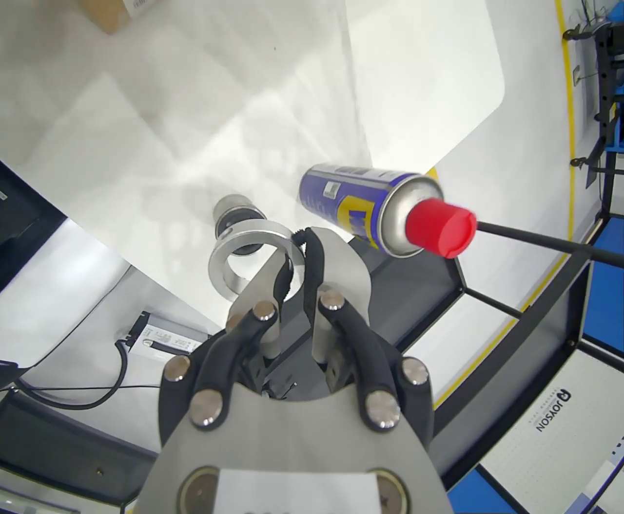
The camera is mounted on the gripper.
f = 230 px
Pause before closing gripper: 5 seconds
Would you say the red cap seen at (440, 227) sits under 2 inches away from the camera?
No.

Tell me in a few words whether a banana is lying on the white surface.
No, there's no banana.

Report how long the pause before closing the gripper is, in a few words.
5 seconds

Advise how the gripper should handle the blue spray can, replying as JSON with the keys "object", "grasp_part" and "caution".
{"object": "blue spray can", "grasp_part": "the middle of the cylindrical body", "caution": "grip gently so the pressurized can is not dented or punctured"}

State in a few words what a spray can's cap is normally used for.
Covering and protecting the nozzle.

